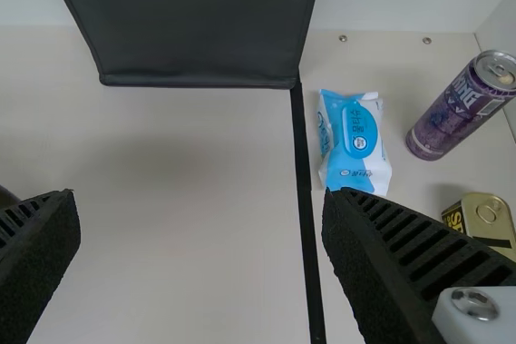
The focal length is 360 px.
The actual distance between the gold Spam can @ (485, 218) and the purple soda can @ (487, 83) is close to 6 in.
